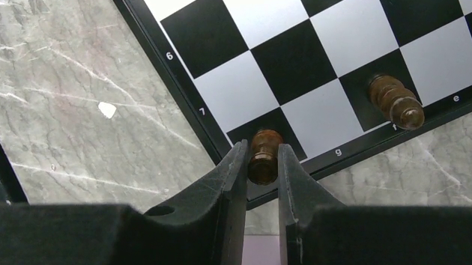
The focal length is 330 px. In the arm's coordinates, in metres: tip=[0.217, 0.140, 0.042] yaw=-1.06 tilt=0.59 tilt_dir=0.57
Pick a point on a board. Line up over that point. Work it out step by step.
Board: at (273, 14)
Spot straight below the gripper: (263, 150)
Error right in the image: about 0.004 m
Error up in the image: about 0.060 m
Image right, in the arm's axes = (cos(yaw), sin(yaw)) = (cos(-1.06), sin(-1.06)) = (0.489, -0.872)
Image up, in the arm's axes = (-sin(yaw), cos(yaw)) = (0.872, 0.489)
Move = error right * image right + error up * image up = 0.004 * (0.489, -0.872) + 0.060 * (0.872, 0.489) = (0.054, 0.026) m
New position = tip + move = (0.217, 0.140) + (0.054, 0.026) = (0.271, 0.166) m
Distance to move = sqrt(0.054^2 + 0.026^2) = 0.060 m
Already lined up (within 0.02 m)? 0.060 >= 0.02, so no
